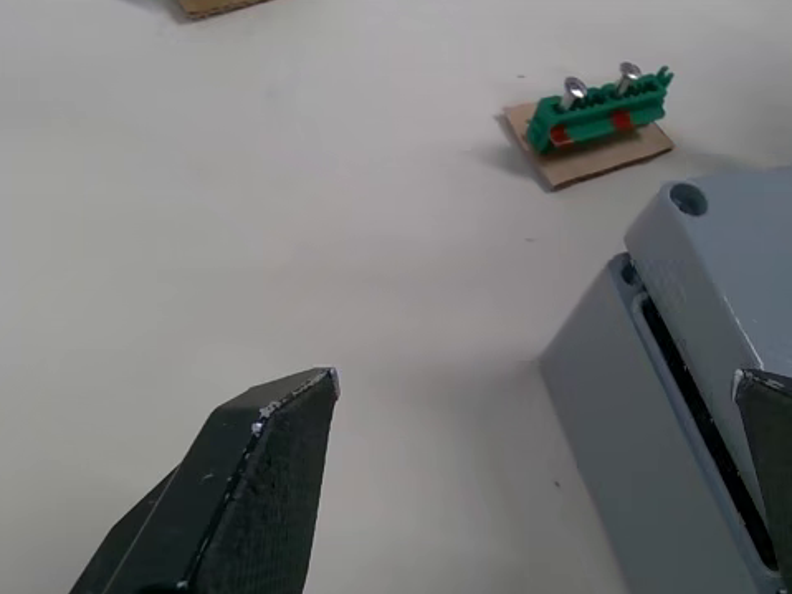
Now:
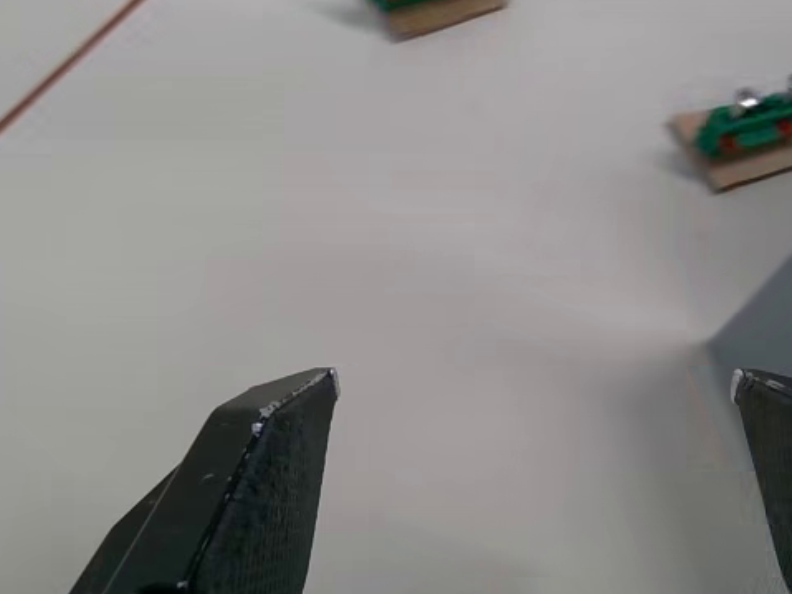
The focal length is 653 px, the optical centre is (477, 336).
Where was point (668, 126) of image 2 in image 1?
[500, 119]
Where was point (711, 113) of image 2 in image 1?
[540, 104]
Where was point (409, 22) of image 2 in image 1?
[198, 0]
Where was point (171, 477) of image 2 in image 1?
on the gripper
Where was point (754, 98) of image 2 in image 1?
[583, 88]
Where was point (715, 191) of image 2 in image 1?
[550, 188]
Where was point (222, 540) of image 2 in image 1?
on the gripper
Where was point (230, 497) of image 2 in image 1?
on the gripper
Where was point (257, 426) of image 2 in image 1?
on the gripper
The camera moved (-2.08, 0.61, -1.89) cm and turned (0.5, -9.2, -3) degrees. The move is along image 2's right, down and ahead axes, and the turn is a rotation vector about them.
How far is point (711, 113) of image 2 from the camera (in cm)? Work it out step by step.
In image 1: (540, 104)
Lens distortion: small
Without the rotation = (540, 104) rotated by (-0.5, 9.2, 3) degrees = (660, 110)
Shift in x = 660 - 711 = -51 px
Pixels from centre = 660 - 477 = 183 px
Depth = (focal length * move right - pixels from centre * move ahead) / shift = (653 * (-2.08) - 183 * (-1.89)) / (-51) = (-1358.24 - (-345.87)) / (-51) = -1012.37 / (-51) = 19.9 cm
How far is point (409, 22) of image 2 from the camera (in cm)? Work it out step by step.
In image 1: (198, 0)
Lens distortion: small
Without the rotation = (198, 0) rotated by (-0.5, 9.2, 3) degrees = (332, 13)
Shift in x = 332 - 409 = -77 px
Pixels from centre = 332 - 477 = -145 px
Depth = (focal length * move right - pixels from centre * move ahead) / shift = (653 * (-2.08) - (-145) * (-1.89)) / (-77) = (-1358.24 - 274.05) / (-77) = -1632.29 / (-77) = 21.2 cm
